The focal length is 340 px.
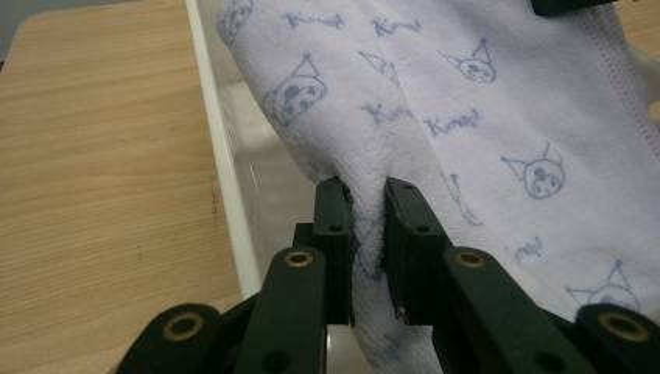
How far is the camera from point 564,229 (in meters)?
0.14

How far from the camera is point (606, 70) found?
16.3cm

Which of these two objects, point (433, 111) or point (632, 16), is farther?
point (632, 16)

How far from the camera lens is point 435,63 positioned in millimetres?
162

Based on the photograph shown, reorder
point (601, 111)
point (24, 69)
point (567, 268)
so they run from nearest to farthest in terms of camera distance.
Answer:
point (567, 268) < point (601, 111) < point (24, 69)

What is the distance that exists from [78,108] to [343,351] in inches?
10.22

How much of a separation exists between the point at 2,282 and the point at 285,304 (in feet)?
0.66

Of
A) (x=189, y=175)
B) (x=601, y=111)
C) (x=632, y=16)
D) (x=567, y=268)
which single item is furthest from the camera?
(x=632, y=16)

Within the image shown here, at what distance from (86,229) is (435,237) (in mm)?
203

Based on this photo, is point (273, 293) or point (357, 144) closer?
point (273, 293)

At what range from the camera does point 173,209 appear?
0.667 feet

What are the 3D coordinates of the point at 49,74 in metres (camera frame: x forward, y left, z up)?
(0.279, 0.234, 0.094)

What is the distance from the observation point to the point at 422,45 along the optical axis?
16.4cm

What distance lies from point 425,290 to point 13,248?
0.23 meters

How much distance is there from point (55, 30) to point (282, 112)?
0.35 metres

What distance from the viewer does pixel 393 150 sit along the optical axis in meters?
0.10

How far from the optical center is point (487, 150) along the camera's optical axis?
0.489 ft

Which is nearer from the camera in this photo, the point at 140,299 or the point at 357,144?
the point at 357,144

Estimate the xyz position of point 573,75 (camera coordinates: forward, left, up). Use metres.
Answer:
(0.165, -0.120, 0.055)

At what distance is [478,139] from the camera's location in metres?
0.15

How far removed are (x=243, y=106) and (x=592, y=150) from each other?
0.22 metres

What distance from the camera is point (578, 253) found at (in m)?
0.14

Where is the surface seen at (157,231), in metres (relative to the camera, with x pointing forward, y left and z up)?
(0.194, 0.100, -0.025)
